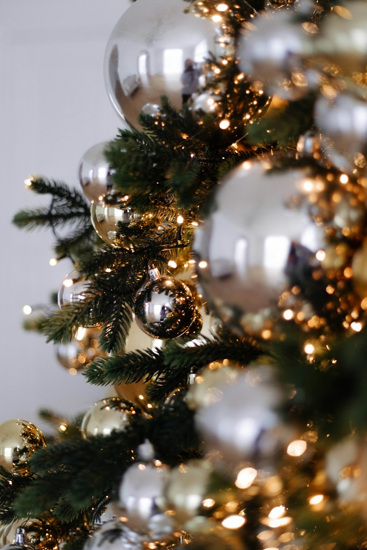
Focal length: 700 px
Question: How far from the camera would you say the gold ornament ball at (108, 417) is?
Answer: 73.1 cm.

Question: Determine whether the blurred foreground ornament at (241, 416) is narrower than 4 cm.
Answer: Nope.

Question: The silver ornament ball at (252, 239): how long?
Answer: 14.3 cm.

